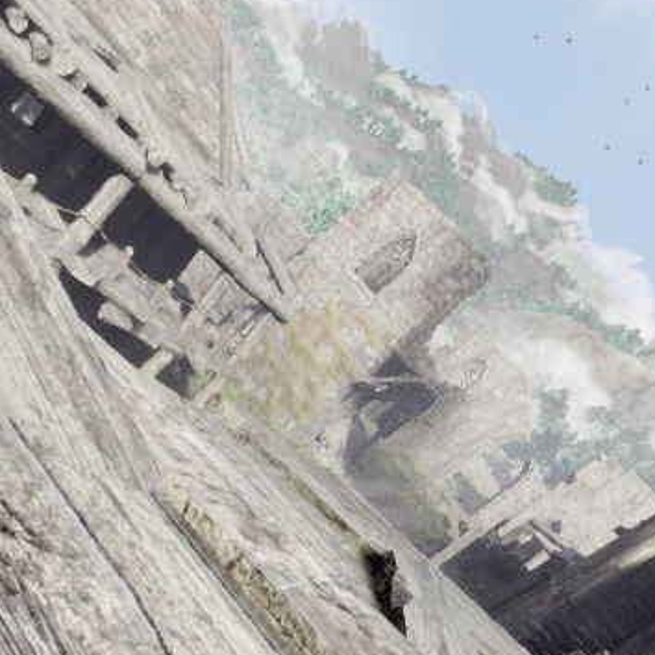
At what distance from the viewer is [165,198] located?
38.2ft

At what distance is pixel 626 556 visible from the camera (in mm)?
15398

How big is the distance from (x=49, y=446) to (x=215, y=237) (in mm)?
12041

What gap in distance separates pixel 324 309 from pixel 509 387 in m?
25.4

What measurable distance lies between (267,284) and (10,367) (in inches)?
547

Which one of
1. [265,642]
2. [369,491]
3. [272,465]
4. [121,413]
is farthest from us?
[369,491]

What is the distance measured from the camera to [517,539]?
35.8 meters

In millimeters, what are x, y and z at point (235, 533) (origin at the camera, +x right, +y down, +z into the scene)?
(-291, 642, 1774)

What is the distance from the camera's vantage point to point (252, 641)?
1460mm

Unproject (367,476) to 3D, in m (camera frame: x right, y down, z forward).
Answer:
(1.99, 8.35, 33.13)

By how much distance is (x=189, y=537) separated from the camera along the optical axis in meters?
1.71

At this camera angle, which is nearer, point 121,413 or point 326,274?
point 121,413

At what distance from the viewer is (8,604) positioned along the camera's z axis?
942 mm

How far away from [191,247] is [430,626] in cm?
1433

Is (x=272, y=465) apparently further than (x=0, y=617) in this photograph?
Yes

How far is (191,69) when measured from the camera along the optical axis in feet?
42.6

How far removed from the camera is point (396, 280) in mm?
26007

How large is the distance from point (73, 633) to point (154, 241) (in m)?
15.0

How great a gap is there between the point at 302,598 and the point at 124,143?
1013 cm

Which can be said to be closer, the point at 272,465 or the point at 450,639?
the point at 450,639

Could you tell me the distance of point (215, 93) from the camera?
1367cm

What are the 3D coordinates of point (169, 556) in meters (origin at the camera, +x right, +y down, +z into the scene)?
(-0.43, 0.62, 1.52)

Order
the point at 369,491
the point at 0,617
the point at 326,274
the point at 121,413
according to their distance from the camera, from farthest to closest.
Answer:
1. the point at 369,491
2. the point at 326,274
3. the point at 121,413
4. the point at 0,617
